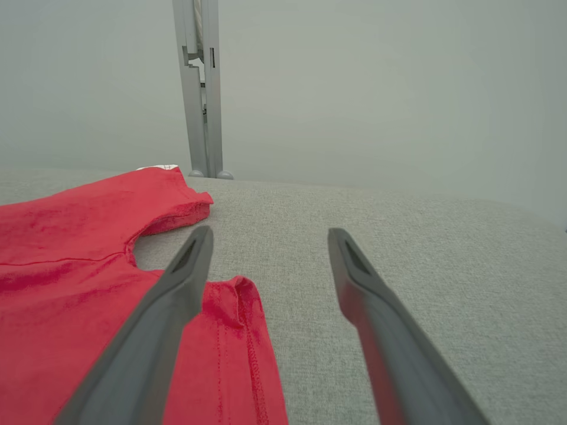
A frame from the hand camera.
Query: depth from camera for the pale wall at pixel 413,89
A rough figure will do.
Result: approx. 60 cm
Query: how far away is point 292,180 from the camera in this shot
A rough figure will do.
Result: approx. 71 cm
Query: Distance from point 292,180 to the pale wall at pixel 413,89? A rough figure will do.
Result: approx. 31 cm
Query: Please report the distance between the lens and point 189,211. A rough figure will do.
Result: approx. 28 cm
Query: How far does the camera sit from point 539,79? A rough figure will do.
Result: approx. 59 cm
Query: Need depth of point 144,136 from the camera. A rough figure will do.
Result: approx. 64 cm
Query: What distance separates point 415,54 from point 323,131? A rough figure will do.
Result: approx. 22 cm
Query: Check whether the distance from the camera to point 415,54 exceeds 90 cm. Yes or no?
Result: no
